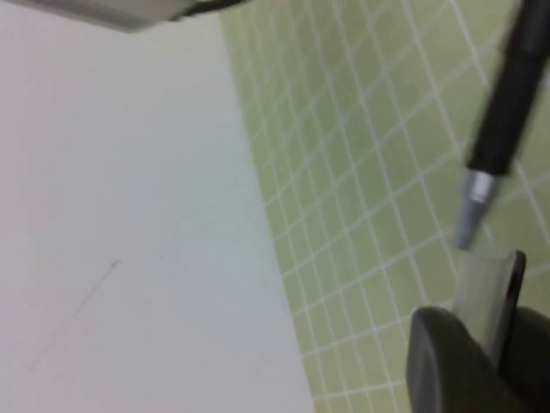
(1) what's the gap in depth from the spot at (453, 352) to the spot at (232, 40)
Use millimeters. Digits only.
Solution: 628
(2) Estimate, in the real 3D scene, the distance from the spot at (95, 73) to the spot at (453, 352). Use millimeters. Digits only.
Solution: 677
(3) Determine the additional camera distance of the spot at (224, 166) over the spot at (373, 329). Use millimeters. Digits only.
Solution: 207
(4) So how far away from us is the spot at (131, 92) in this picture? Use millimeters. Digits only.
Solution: 688
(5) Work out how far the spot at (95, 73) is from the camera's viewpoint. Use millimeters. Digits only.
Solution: 680
